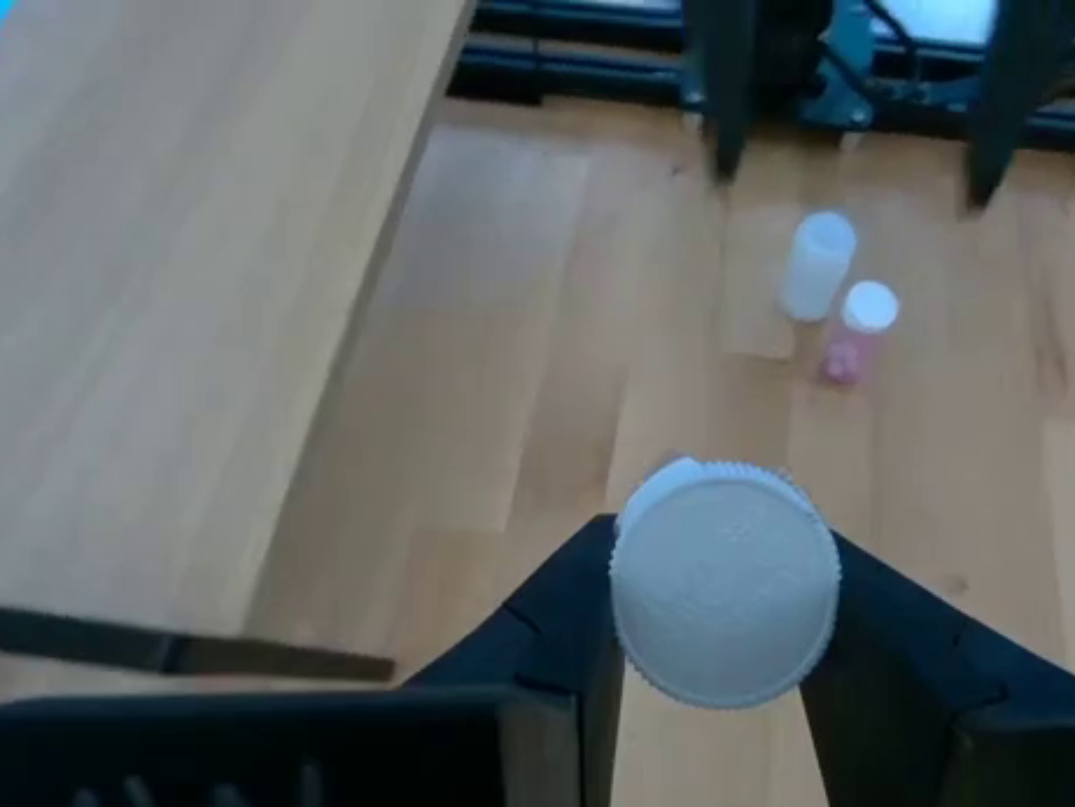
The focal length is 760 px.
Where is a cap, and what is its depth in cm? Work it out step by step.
Position in the image: (626, 612)
Endpoints: (713, 708), (734, 462)
Apparent size = sqrt((734 - 713)^2 + (708 - 462)^2) = 247 px
Physical size ≈ 2.8 cm
Distance from the camera = focal length * physical size / apparent size = 760 * 2.8 / 247 = 8.6 cm
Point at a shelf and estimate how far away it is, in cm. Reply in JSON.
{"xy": [131, 257], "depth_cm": 27.8}
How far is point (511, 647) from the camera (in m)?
0.067
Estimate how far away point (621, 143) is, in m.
0.501
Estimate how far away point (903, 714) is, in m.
0.064
